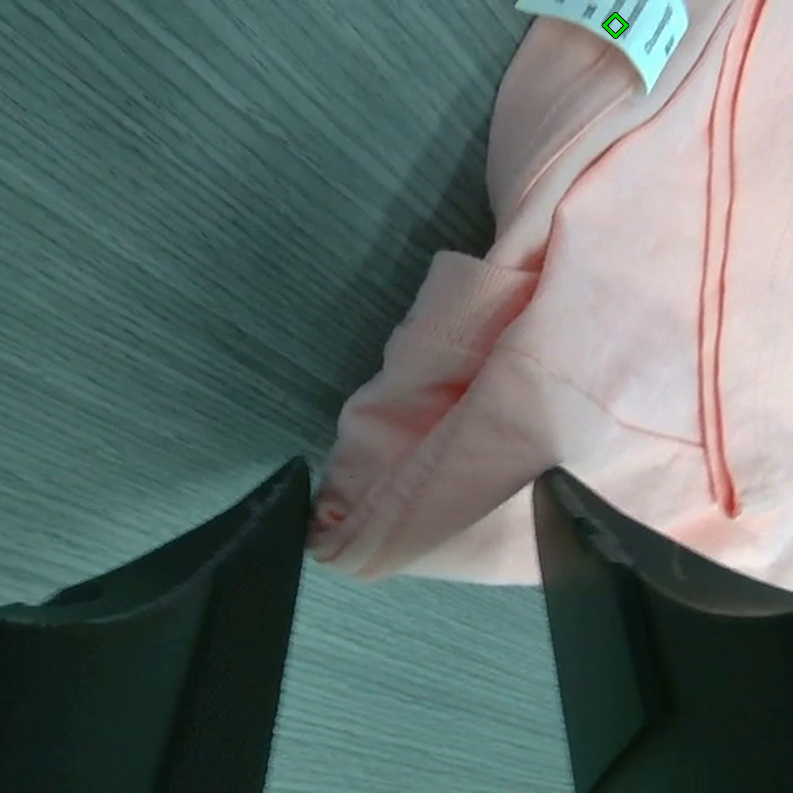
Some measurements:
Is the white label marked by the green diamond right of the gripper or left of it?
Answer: right
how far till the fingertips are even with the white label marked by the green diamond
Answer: roughly 6.4 centimeters
